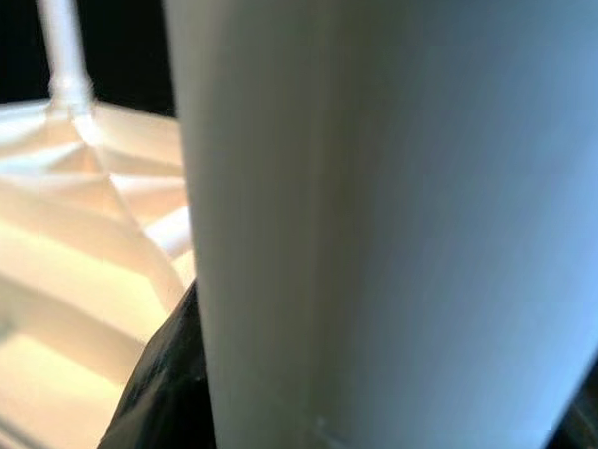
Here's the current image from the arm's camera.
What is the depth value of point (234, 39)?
0.042 m
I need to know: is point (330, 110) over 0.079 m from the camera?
no
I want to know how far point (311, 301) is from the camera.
0.054 m
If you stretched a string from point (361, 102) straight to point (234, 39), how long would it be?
0.015 m
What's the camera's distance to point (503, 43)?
0.042 m
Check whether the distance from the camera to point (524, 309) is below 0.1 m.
yes
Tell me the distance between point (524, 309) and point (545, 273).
0.006 m
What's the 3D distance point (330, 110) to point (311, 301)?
0.025 m
